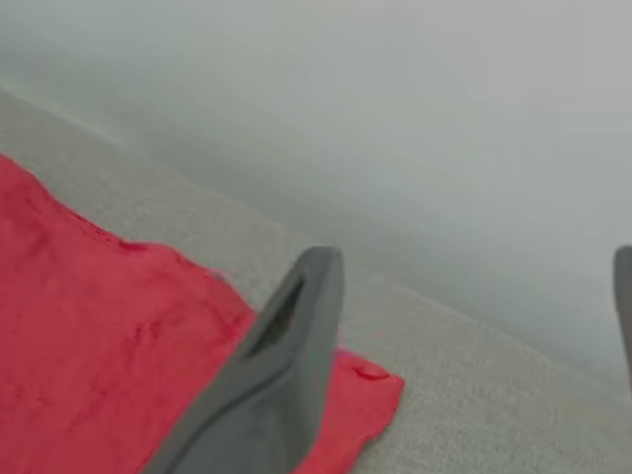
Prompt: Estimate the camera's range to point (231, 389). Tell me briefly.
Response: Point (231, 389) has a depth from the camera of 8.4cm.

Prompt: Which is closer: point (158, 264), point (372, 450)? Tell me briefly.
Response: Of point (372, 450) and point (158, 264), the one nearer the lens is point (372, 450).

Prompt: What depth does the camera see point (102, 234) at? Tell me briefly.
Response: From where the picture was taken, point (102, 234) is about 40.0cm away.

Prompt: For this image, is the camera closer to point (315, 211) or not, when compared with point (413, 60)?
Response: no

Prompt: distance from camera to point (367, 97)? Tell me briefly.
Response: Point (367, 97) has a depth from the camera of 52.4cm.

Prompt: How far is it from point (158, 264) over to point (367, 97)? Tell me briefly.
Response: Point (367, 97) lies at a distance from point (158, 264) of about 21.9cm.

